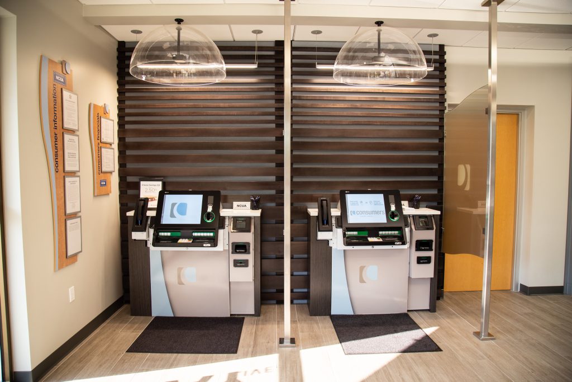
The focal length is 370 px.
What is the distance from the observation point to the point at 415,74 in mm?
2877

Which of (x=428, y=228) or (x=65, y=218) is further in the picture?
(x=428, y=228)

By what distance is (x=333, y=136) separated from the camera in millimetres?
4602

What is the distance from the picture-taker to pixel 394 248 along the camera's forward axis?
159 inches

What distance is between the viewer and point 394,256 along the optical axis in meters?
4.18

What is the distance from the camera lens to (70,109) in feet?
11.1

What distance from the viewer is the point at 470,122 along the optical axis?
13.7ft

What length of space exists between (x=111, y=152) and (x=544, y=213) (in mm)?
5633

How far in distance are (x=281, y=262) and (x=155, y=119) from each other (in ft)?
7.88

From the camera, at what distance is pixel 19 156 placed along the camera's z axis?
2750mm

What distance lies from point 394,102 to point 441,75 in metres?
0.69

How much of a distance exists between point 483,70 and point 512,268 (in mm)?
2749

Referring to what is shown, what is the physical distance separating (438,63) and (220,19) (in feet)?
9.22

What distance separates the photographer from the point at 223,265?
13.3 feet

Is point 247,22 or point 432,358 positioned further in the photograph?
point 247,22

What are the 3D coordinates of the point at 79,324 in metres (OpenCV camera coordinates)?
(-1.99, 1.28, 3.53)

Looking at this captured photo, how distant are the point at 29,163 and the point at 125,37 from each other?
2.23 meters

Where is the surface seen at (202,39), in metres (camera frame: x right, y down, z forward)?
(-0.61, -1.11, 2.68)

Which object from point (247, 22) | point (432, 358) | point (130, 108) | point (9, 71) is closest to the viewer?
point (9, 71)

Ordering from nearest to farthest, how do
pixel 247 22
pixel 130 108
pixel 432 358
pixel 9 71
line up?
pixel 9 71, pixel 432 358, pixel 247 22, pixel 130 108

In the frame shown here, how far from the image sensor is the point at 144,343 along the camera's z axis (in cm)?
349

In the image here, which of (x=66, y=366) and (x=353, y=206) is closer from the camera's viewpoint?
(x=66, y=366)

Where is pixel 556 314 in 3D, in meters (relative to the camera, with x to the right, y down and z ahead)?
(3.16, 1.44, 4.27)
